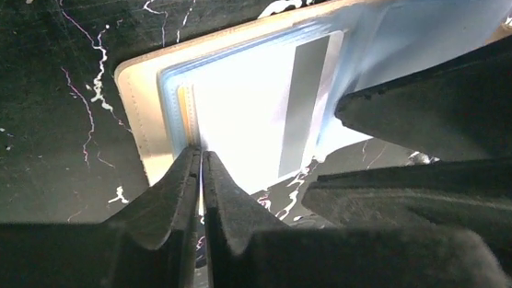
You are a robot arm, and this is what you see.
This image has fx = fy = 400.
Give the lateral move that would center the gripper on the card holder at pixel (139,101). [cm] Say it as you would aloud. Left: two centimetres
